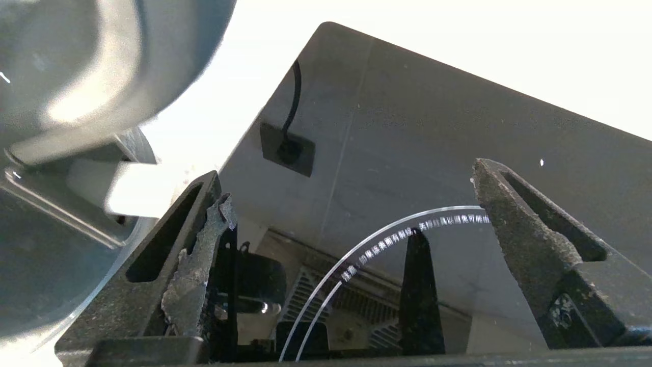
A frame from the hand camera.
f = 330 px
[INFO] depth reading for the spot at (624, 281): 0.066 m
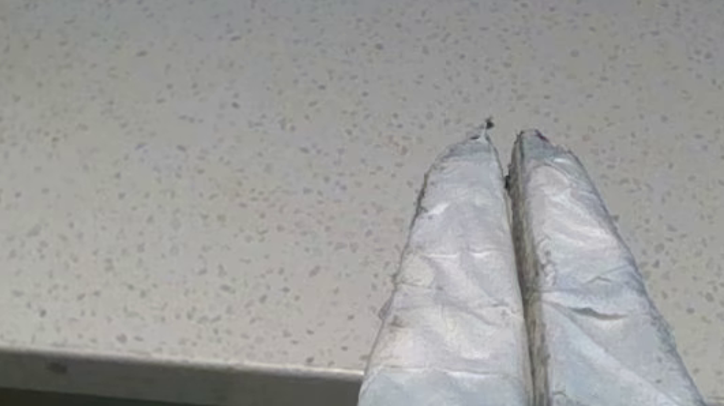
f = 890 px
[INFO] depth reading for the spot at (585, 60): 0.402 m
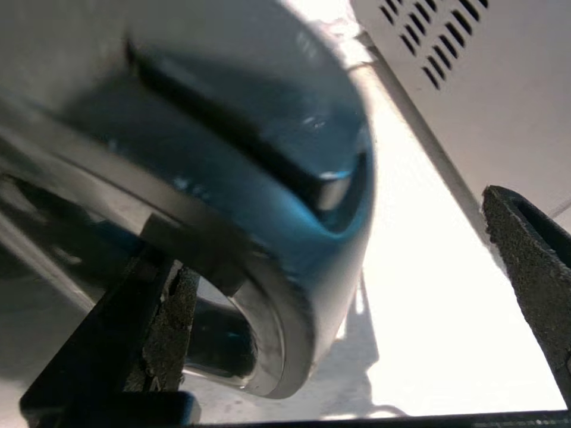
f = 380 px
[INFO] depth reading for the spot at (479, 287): 0.247 m
